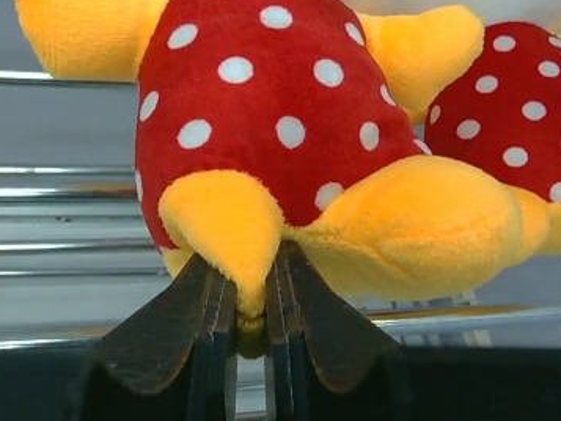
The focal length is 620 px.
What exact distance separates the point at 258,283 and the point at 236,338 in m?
0.01

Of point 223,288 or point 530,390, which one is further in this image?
point 223,288

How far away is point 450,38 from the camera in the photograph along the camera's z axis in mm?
176

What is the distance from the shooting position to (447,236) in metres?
0.13

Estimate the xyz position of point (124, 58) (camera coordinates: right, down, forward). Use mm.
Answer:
(-42, -41, 161)

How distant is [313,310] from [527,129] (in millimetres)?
164

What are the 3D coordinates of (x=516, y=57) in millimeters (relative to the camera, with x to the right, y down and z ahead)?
(91, -59, 238)

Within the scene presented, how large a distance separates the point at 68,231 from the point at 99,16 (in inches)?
18.64

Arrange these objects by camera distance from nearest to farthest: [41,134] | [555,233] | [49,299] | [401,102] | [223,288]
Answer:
[223,288] < [401,102] < [555,233] < [41,134] < [49,299]

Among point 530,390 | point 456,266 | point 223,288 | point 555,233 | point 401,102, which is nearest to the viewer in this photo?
point 530,390

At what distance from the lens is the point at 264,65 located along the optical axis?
140 mm

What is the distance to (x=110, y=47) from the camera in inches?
6.23

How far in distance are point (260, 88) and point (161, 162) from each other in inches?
1.10

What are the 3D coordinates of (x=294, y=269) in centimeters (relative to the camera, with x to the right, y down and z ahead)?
(0.3, 1.1, 11.6)

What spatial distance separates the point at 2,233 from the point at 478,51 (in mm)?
513

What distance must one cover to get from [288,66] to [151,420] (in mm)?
106

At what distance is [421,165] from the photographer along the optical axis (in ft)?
0.46

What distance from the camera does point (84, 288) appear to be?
1.878ft

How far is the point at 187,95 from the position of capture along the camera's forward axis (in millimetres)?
140

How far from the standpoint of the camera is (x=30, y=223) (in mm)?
588

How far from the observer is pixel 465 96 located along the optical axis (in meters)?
0.24

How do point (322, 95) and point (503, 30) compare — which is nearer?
point (322, 95)

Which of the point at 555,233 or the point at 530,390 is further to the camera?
the point at 555,233
